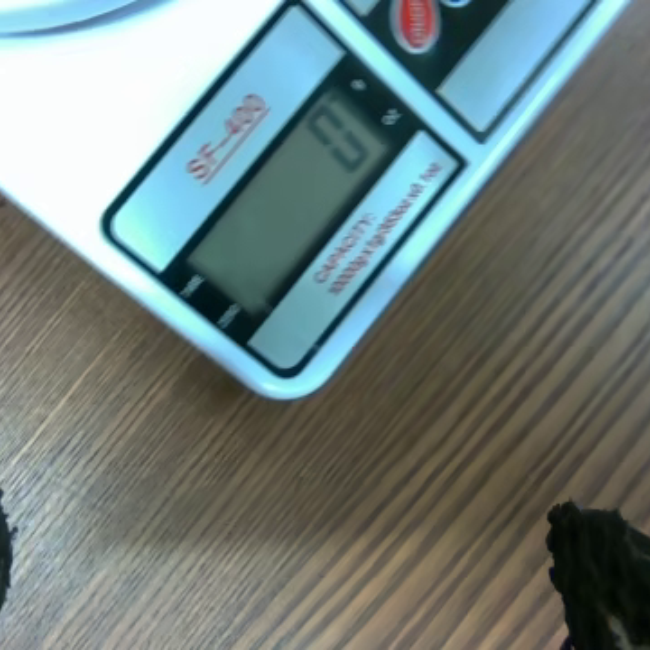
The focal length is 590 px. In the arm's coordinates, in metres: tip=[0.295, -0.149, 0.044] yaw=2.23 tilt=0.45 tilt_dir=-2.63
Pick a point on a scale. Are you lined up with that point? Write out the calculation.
Scale: pixel (251, 145)
Going straight down, the gripper lands at: (276, 452)
Error right in the image ≈ -0.007 m
Error up in the image ≈ 0.074 m
Image right, in the arm's axes = (cos(yaw), sin(yaw)) = (cos(2.23), sin(2.23)) = (-0.612, 0.790)
Image up, in the arm's axes = (-sin(yaw), cos(yaw)) = (-0.790, -0.612)
Move = error right · image right + error up · image up = -0.007 · (-0.612, 0.790) + 0.074 · (-0.790, -0.612) = (-0.054, -0.051) m
Goal = tip + move = (0.295, -0.149) + (-0.054, -0.051) = (0.241, -0.200) m
Distance to move = √((-0.054)² + (-0.051)²) = 0.074 m
Lined up (within 0.02 m)? 0.074 ≥ 0.02, so no
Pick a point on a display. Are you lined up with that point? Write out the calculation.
Display: pixel (277, 219)
Going straight down, the gripper lands at: (276, 452)
Error right in the image ≈ -0.001 m
Error up in the image ≈ 0.058 m
Image right, in the arm's axes = (cos(yaw), sin(yaw)) = (cos(2.23), sin(2.23)) = (-0.612, 0.790)
Image up, in the arm's axes = (-sin(yaw), cos(yaw)) = (-0.790, -0.612)
Move = error right · image right + error up · image up = -0.001 · (-0.612, 0.790) + 0.058 · (-0.790, -0.612) = (-0.045, -0.036) m
Goal = tip + move = (0.295, -0.149) + (-0.045, -0.036) = (0.250, -0.185) m
Distance to move = √((-0.045)² + (-0.036)²) = 0.058 m
Lined up (within 0.02 m)? 0.058 ≥ 0.02, so no
